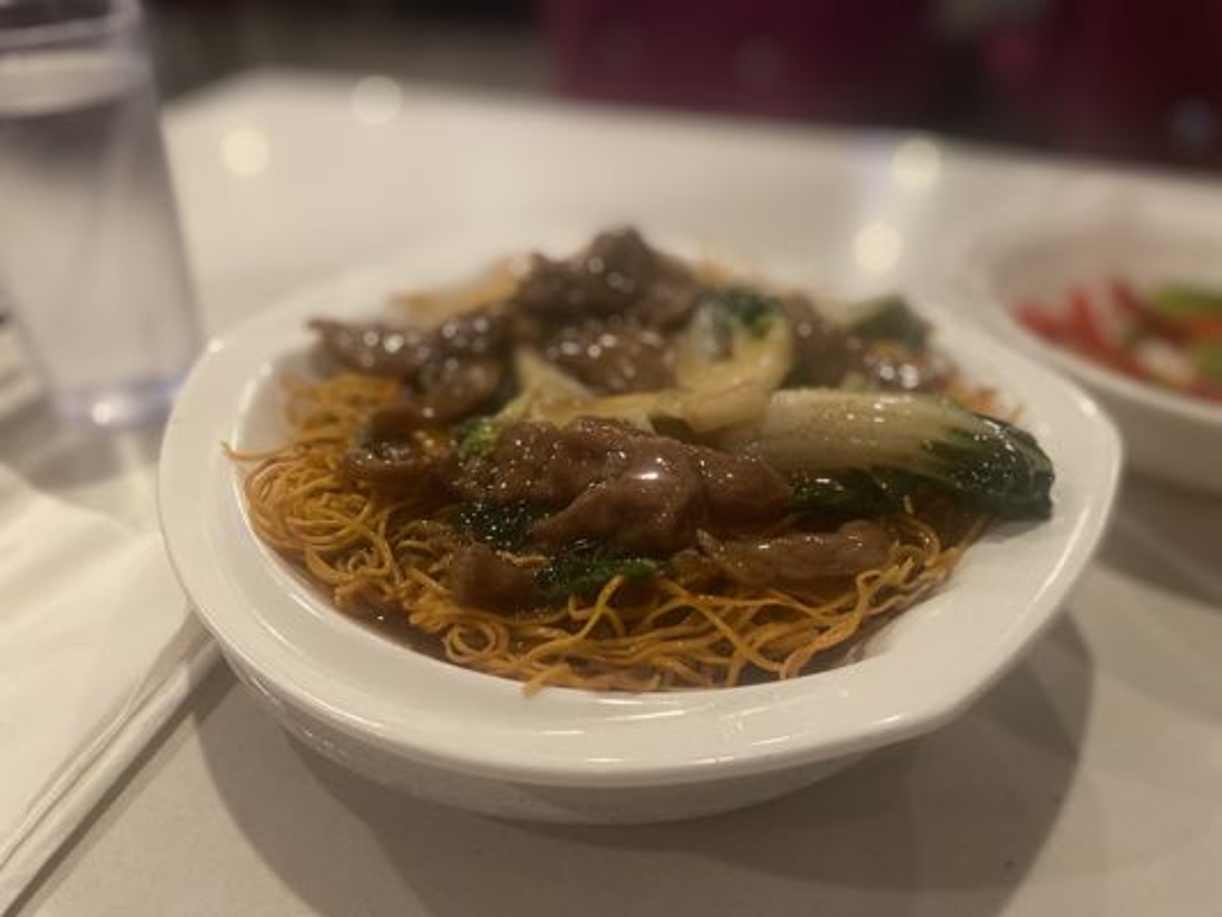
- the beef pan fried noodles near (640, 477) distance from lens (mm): 444
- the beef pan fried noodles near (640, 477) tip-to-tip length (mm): 222
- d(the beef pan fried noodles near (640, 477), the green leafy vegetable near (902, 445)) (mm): 76
